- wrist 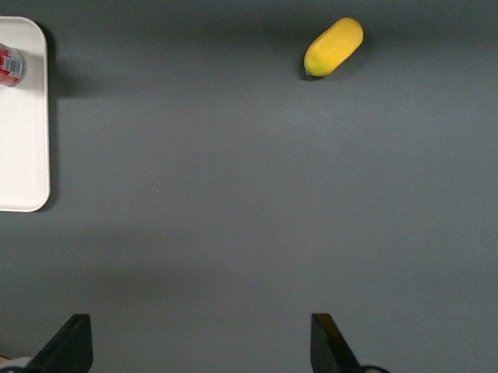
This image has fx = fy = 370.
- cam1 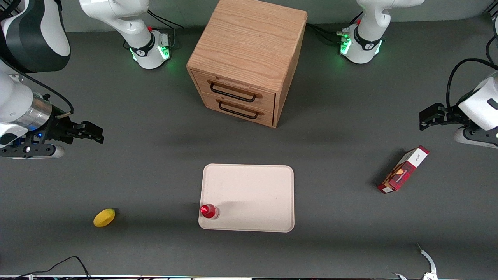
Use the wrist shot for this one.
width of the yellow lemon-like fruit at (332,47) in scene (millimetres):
44
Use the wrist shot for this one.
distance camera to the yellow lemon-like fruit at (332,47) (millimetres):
461
